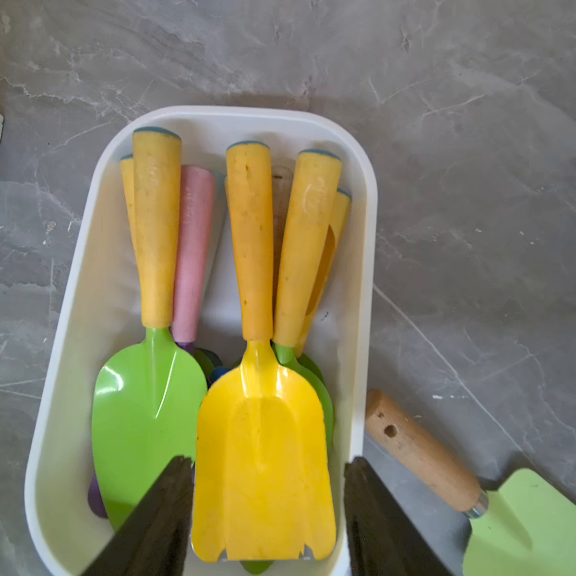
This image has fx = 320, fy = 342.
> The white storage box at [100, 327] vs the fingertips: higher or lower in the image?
The white storage box at [100, 327] is higher in the image.
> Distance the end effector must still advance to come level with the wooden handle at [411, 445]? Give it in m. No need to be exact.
Around 0.07 meters forward.
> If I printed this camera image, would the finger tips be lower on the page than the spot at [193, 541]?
No.
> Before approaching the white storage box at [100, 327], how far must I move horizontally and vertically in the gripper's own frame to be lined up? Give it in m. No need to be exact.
The gripper should go 0.10 meters left and 0.02 meters down.
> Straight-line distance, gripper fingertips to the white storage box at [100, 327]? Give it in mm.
About 149 millimeters.
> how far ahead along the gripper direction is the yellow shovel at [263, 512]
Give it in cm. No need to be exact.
4 centimeters along the approach axis.
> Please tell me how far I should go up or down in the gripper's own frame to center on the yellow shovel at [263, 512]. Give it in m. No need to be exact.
The TCP, moving up or down in the tool frame to center on the yellow shovel at [263, 512], needs to go 0.08 meters down.
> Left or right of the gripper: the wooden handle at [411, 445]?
Right, that's it.
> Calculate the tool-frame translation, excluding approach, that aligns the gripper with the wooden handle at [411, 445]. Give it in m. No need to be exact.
Aligning the claw with the wooden handle at [411, 445] in the gripper's own frame takes 0.09 meters right and 0.07 meters down.
